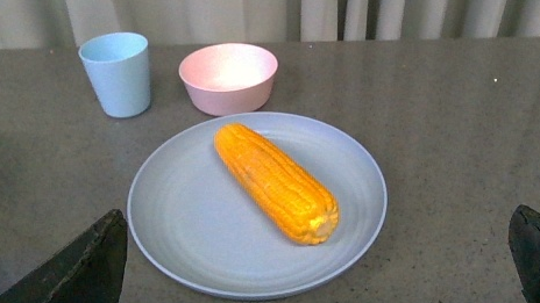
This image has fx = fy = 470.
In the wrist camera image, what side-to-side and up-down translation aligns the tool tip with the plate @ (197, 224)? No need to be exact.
left: 79 mm; down: 213 mm
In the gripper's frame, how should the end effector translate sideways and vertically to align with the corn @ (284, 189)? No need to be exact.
left: 4 mm; down: 172 mm
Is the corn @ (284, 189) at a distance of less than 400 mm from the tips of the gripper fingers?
yes
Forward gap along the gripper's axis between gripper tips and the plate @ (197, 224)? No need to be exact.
about 225 mm
